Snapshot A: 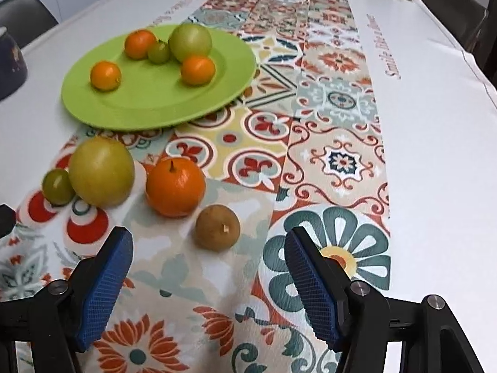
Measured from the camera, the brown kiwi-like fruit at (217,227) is 16.5 cm away.
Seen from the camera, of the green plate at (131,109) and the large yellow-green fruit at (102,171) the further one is the green plate.
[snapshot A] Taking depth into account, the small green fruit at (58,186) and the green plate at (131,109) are 11.1 cm apart.
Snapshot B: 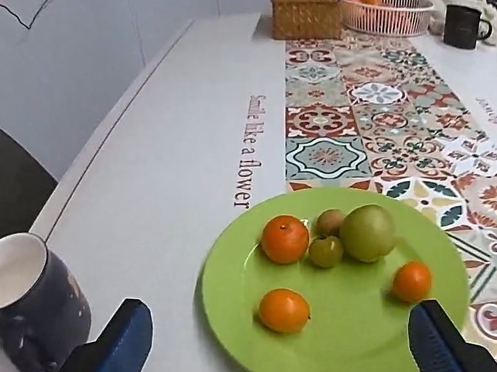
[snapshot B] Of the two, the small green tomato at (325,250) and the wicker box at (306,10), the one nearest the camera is the small green tomato.
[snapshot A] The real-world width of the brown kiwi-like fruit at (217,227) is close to 2.8 cm.
